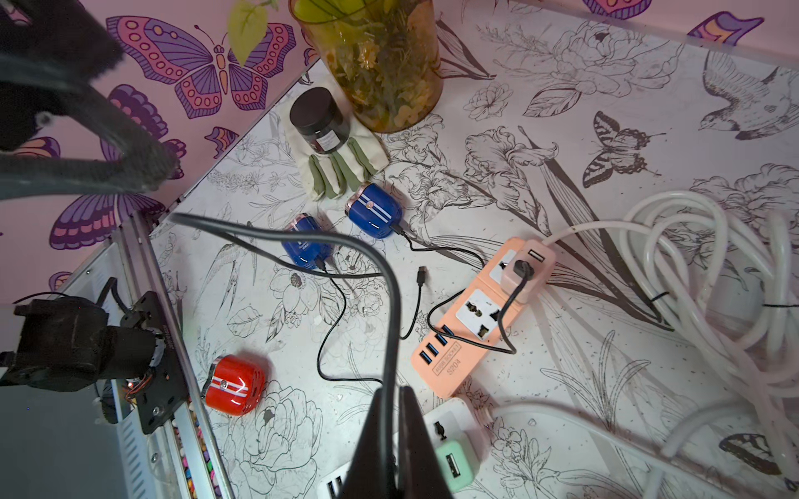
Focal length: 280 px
[INFO] breadth of the blue shaver (cm): 6.8
[INFO] nearest pick (the orange power strip, the blue shaver): orange power strip
